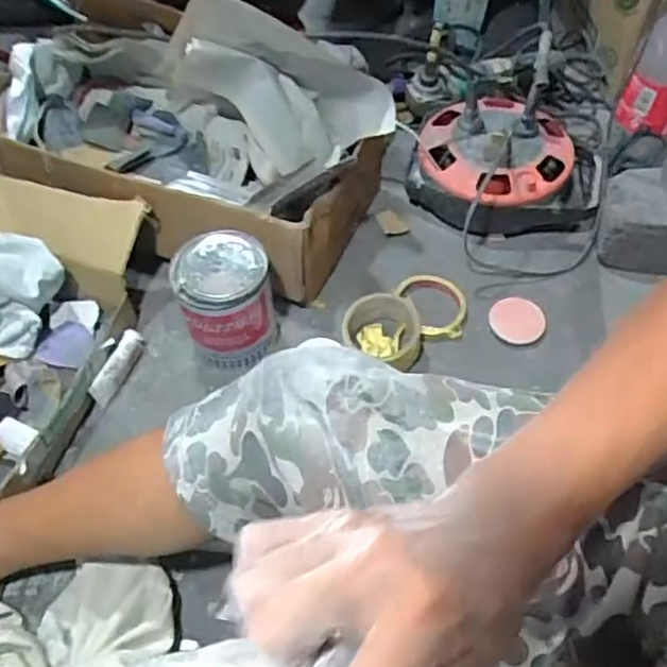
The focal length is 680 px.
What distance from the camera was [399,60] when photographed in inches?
40.95

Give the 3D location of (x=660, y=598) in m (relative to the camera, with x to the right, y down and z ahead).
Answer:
(0.178, 0.145, 0.374)

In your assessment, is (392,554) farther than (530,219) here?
No

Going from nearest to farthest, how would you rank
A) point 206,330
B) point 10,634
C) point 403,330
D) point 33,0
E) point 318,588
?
point 318,588 < point 10,634 < point 206,330 < point 403,330 < point 33,0

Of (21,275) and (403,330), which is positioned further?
(403,330)

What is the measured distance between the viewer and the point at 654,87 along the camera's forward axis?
2.660 ft

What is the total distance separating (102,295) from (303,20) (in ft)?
1.964

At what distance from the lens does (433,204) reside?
913 mm

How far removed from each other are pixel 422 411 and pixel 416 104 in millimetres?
676

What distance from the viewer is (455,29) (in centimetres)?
106.1

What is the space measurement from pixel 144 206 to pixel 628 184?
592 mm

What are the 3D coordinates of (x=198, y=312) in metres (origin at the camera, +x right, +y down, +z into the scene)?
(-0.144, -0.022, 0.726)

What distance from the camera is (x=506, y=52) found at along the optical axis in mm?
1015

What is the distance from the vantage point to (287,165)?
0.884m

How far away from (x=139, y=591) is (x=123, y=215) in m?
0.411

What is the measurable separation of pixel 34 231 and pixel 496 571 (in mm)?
707

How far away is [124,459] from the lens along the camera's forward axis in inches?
22.58

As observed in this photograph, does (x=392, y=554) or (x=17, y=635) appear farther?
(x=17, y=635)

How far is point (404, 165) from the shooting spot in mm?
995

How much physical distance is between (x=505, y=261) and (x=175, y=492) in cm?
53.2

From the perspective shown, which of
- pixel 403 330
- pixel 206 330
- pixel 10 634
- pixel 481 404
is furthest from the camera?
pixel 403 330

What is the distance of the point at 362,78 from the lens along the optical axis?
0.801m

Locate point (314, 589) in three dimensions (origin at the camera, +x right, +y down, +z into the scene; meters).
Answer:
(-0.006, 0.086, 0.231)
